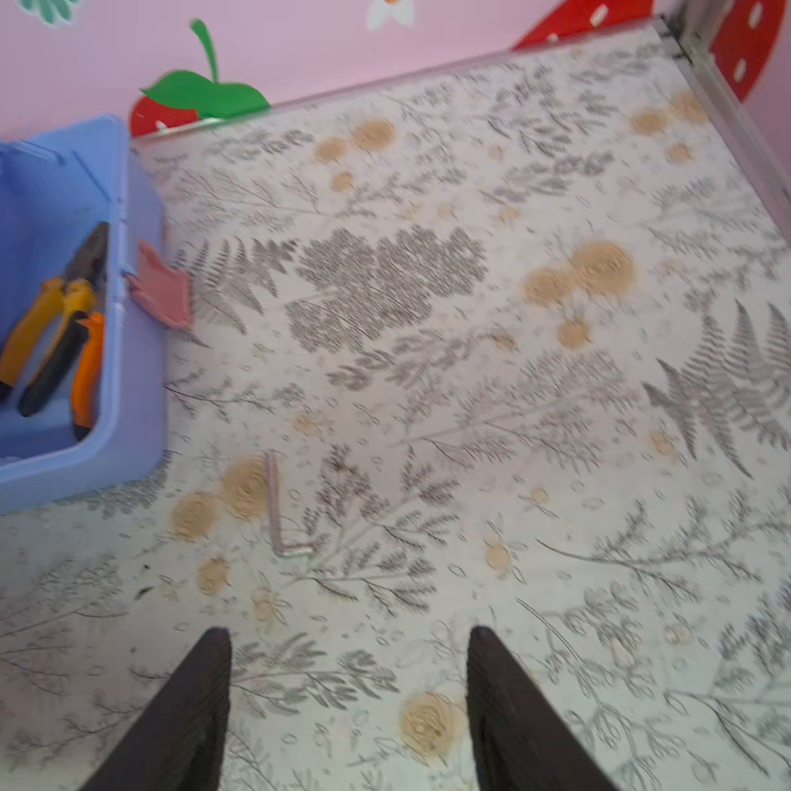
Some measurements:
(1) how far should the hand go to the side and up or down to be in front of the pink latch seen at [163, 286]
Report lengths in meters. Digits only. Positive means left and up.
Solution: [0.135, 0.001]
(2) How much does the wrist need to advance for the fingertips to be even with the pink latch seen at [163, 286] (meters)? Digits only.
Solution: 0.283
